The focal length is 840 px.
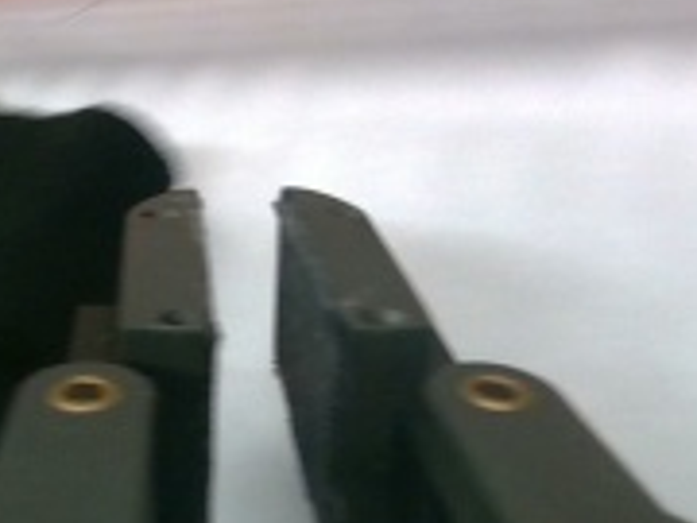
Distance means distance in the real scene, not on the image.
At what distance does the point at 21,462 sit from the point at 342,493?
31mm

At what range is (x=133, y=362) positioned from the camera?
0.074 m

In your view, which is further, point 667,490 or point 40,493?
point 667,490

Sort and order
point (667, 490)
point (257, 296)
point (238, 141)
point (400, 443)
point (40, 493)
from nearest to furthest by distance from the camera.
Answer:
point (40, 493), point (400, 443), point (667, 490), point (257, 296), point (238, 141)

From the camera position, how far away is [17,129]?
13.9cm

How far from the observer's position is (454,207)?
0.458 feet

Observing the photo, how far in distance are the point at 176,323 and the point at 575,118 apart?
0.092 metres

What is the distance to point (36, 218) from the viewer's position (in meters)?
0.118

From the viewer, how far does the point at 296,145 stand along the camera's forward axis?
15.2 cm

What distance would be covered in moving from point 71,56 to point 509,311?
108 mm

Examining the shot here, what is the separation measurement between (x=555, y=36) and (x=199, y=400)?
10.8cm

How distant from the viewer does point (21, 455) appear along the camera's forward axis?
0.059 metres

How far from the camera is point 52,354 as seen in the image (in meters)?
0.105

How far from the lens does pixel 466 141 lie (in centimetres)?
14.7

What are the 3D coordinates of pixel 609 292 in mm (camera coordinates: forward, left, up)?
(128, -35, -4)

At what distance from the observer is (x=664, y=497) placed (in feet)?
0.370

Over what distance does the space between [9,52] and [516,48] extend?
0.109 m

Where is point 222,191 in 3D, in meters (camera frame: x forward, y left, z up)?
(0.148, 0.023, 0.012)

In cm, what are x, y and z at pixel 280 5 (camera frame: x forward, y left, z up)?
(17.3, 1.4, 5.3)

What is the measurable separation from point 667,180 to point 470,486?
87mm

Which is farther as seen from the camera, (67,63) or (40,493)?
(67,63)

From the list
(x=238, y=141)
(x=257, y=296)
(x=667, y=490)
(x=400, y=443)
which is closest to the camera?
(x=400, y=443)
